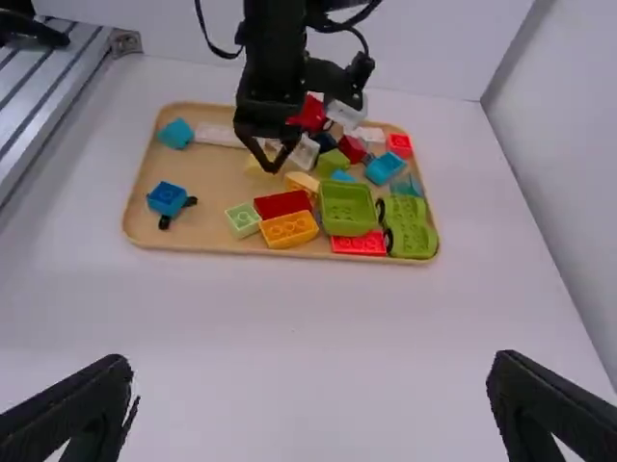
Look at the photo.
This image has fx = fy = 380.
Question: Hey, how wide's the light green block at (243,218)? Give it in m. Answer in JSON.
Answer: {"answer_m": 0.036}

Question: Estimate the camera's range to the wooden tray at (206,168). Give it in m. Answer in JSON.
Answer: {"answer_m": 0.501}

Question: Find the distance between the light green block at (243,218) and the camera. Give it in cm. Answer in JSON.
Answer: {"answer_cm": 43.8}

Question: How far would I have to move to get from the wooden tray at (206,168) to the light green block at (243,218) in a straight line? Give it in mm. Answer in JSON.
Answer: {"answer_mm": 111}

